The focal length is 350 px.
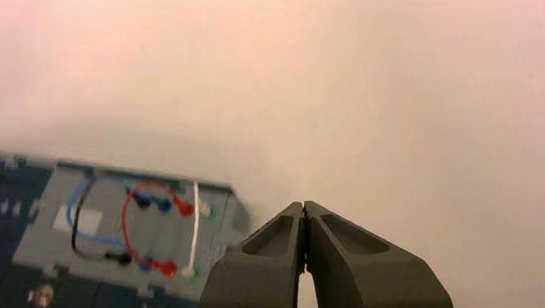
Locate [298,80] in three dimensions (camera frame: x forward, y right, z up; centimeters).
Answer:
(50.1, 3.9, 10.7)

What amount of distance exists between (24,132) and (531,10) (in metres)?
0.781

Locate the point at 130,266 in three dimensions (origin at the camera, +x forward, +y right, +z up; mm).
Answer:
(322, -131, -104)

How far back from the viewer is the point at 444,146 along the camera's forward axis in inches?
16.93

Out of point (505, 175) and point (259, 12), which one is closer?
point (505, 175)

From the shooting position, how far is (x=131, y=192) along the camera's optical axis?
35.1 cm

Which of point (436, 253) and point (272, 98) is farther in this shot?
point (272, 98)

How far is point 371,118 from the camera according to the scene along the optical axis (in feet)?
1.508

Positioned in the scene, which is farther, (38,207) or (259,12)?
(259,12)

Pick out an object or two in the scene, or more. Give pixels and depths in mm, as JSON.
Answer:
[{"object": "box", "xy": [47, 236], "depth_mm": 344}]

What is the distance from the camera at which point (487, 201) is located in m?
0.394

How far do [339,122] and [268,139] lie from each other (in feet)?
0.324

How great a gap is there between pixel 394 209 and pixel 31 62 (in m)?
0.611

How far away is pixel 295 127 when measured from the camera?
1.533 feet

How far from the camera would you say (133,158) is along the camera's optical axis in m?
0.475

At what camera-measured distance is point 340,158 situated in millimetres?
439

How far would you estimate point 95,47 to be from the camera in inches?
22.79

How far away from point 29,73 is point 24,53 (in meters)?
0.051
